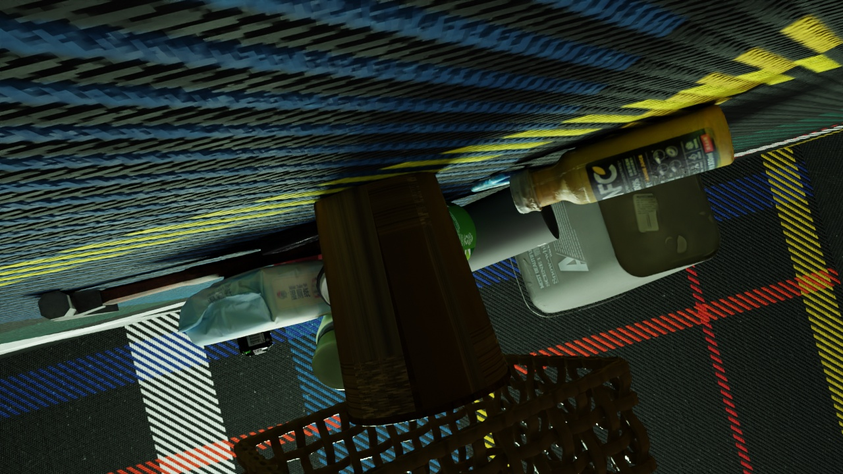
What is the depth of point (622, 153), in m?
0.516
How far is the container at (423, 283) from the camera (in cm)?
47.9
